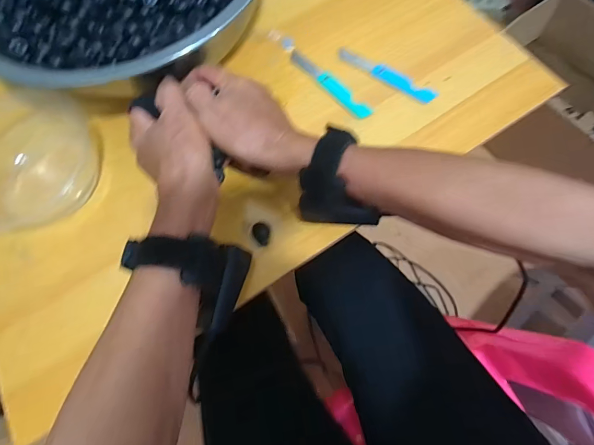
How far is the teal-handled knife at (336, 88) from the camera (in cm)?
39.3
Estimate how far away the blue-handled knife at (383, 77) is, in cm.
39.7
